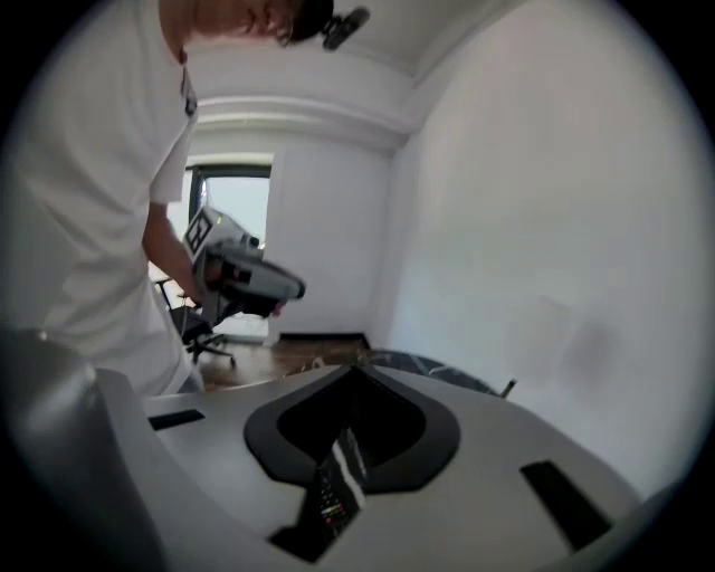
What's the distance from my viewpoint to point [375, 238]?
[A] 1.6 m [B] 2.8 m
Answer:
[A] 1.6 m
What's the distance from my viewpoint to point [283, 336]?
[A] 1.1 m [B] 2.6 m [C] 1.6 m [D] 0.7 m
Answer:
[C] 1.6 m
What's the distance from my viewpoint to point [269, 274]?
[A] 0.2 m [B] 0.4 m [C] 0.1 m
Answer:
[A] 0.2 m
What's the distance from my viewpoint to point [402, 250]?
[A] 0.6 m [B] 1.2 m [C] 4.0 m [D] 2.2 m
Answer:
[B] 1.2 m
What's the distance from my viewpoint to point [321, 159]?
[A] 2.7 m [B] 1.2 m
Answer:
[B] 1.2 m
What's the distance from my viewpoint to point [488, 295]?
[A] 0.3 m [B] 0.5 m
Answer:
[B] 0.5 m
